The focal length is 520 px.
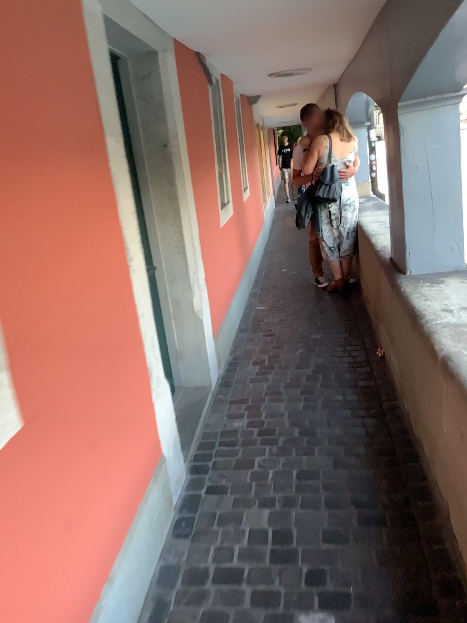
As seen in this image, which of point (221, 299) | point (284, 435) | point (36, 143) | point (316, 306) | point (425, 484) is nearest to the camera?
point (36, 143)

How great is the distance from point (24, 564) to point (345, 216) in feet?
13.7

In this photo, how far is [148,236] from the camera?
9.14 feet

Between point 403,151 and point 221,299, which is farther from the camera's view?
point 221,299

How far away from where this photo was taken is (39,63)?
4.06 ft

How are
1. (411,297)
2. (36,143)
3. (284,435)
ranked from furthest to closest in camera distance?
(284,435) > (411,297) > (36,143)

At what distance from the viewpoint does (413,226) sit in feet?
8.90

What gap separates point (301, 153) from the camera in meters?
4.72

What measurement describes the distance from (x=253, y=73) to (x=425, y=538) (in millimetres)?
3820

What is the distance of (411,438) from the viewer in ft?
7.39

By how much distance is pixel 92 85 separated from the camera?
62.6 inches

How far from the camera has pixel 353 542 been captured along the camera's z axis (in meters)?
1.81

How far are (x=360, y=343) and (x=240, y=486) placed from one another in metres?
1.73

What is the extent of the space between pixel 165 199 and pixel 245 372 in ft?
3.98

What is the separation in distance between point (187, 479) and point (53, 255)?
4.45ft

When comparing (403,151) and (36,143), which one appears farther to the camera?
(403,151)

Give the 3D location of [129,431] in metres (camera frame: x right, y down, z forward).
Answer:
(-0.34, 0.42, 1.72)

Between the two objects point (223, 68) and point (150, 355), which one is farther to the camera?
point (223, 68)

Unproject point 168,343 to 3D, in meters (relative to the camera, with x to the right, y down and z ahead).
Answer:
(-0.38, 0.23, 3.05)

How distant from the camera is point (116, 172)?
5.86 feet

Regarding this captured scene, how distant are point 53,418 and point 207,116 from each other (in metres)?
2.74

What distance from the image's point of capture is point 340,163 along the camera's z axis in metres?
4.79

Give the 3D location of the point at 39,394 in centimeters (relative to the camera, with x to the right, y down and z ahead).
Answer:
(-45, 21, 120)
